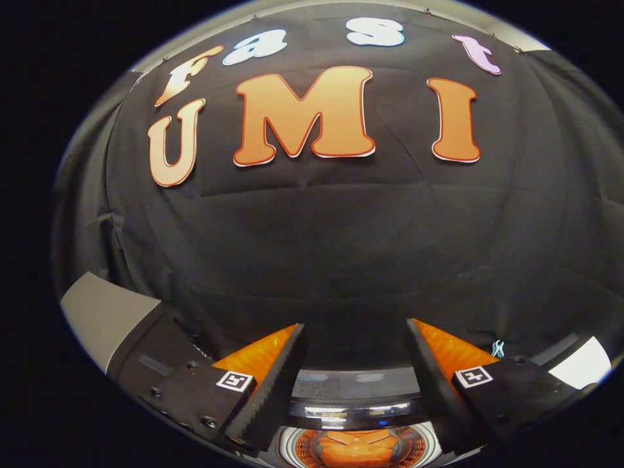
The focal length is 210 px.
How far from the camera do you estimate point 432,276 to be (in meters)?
0.559

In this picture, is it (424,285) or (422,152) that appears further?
(424,285)

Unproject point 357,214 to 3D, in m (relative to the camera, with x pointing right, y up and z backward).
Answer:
(0.116, 0.057, -0.525)

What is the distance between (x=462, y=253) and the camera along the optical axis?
52.0cm

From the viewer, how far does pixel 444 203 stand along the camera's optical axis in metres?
0.479

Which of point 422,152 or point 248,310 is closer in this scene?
point 422,152

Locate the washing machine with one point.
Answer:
(355,389)

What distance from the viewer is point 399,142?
1.456 ft

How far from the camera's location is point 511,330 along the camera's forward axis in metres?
0.590

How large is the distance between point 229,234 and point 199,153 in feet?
1.002

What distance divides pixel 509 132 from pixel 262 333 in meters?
1.238

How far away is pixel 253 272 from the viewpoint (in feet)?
2.082

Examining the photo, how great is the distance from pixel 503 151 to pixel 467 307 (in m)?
0.673

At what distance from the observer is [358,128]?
446 millimetres

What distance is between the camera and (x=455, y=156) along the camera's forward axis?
0.428 metres

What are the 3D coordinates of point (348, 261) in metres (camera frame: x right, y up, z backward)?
(0.099, -0.089, -0.574)

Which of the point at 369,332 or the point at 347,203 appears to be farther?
the point at 369,332

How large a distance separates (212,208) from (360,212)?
1.415ft
